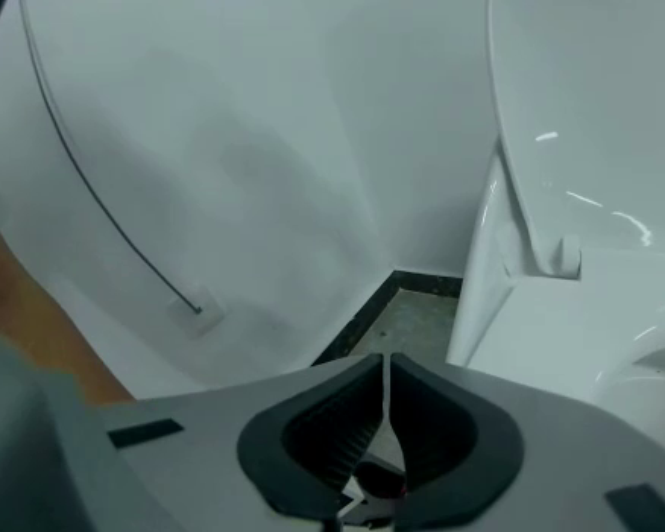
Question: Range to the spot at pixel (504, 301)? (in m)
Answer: 0.15m.

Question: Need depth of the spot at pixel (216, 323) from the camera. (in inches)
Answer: 19in.

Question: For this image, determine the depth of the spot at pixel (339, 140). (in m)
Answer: 0.64m.

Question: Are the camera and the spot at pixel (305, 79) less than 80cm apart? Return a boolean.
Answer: True

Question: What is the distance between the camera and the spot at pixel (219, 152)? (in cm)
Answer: 46cm.

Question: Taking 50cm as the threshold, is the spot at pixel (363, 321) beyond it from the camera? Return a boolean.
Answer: True

